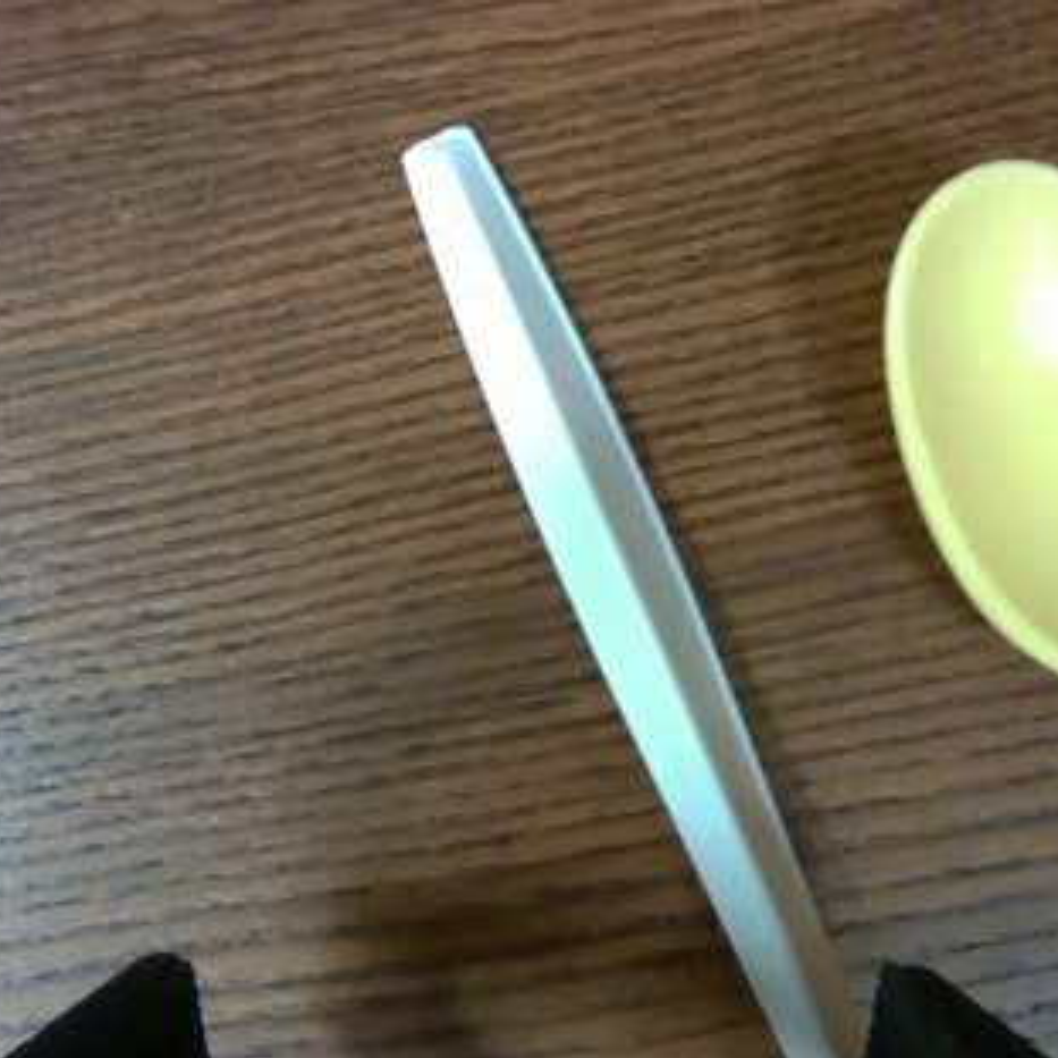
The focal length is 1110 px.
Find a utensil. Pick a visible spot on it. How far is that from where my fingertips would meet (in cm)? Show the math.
Where the fingertips would meet: at (531, 1014), depth ≈ 9.5 cm
Utensil: at (580, 474), depth ≈ 10.8 cm
Forward = object depth − fingertip depth = 10.8 − 9.5 = 1.3 cm
Right of the fingertips ≈ 0.5 cm
Down from the fingertips ≈ -4.8 cm
Distance = √(forward² + right² + down²) = √(1.3² + 0.5² + (-4.8)²) = 5.0 cm
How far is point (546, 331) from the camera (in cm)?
11.0
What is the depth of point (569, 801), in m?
0.109
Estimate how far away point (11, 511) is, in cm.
11.3
